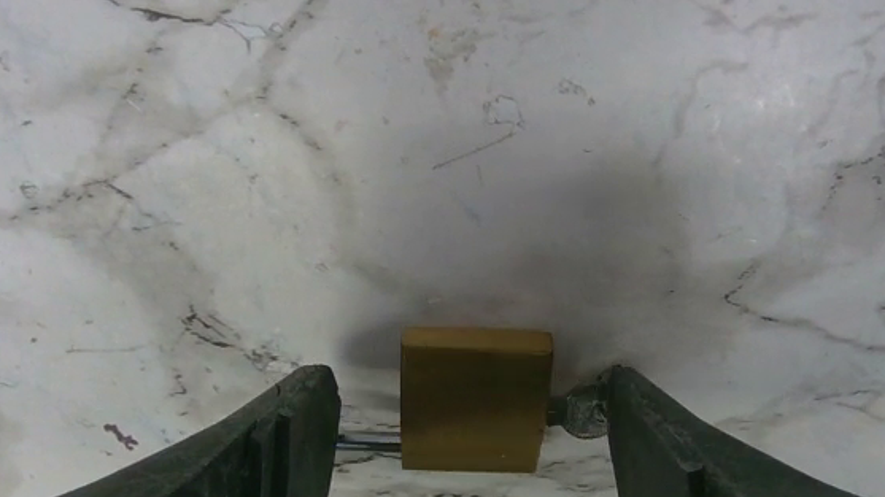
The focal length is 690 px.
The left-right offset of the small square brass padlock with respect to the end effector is 0.1 cm to the right.
